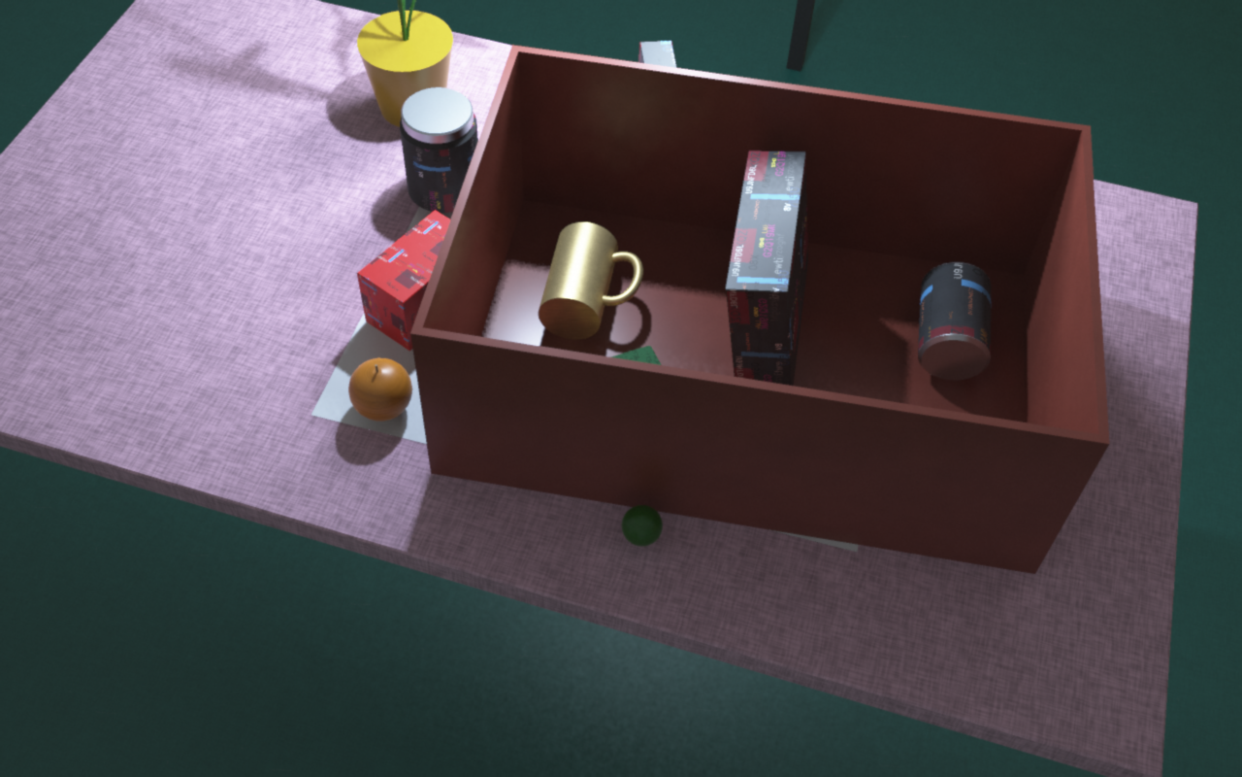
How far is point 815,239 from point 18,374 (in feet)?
2.88

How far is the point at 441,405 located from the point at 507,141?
1.094 feet

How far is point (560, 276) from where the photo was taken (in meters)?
1.41

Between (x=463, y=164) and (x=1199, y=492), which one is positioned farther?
(x=1199, y=492)

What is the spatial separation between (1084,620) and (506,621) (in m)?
1.16

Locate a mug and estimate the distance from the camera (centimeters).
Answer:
(583, 281), 140.2 centimeters

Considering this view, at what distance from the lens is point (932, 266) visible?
1.52 metres

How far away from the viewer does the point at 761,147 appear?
1436 millimetres

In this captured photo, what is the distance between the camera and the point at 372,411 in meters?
1.33

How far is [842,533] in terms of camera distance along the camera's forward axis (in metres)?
1.29

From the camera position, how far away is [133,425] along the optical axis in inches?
53.32

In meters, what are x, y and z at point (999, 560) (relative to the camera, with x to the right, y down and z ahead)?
(0.364, 0.165, 1.277)

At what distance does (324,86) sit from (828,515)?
2.833 feet

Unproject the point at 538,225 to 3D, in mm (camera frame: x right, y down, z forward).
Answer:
(-96, -188, 1539)

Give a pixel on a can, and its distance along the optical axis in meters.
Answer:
[955, 321], 1.374 meters

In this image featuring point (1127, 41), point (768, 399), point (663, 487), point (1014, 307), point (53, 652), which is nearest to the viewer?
point (768, 399)

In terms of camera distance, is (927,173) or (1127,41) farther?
(1127,41)

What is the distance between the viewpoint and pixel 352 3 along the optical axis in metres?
3.20

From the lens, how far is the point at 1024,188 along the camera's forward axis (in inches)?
55.83
